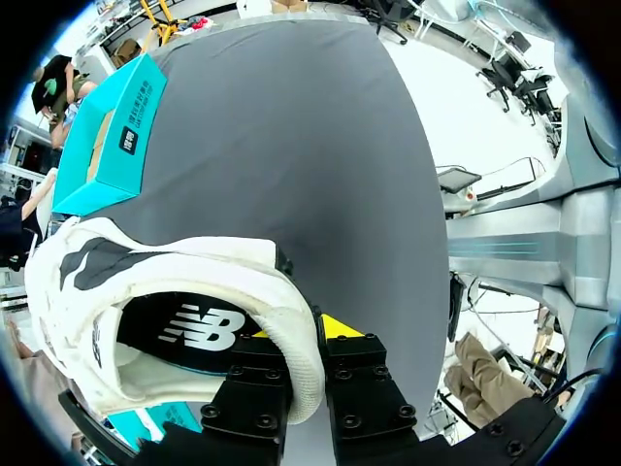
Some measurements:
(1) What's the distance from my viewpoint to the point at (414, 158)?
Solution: 14.7in
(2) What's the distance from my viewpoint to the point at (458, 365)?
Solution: 42.7in
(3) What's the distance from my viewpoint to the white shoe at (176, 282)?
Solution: 2.7in
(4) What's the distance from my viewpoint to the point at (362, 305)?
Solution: 13.9in
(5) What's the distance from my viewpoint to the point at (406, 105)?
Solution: 15.0in
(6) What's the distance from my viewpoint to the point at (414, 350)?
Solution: 14.1in
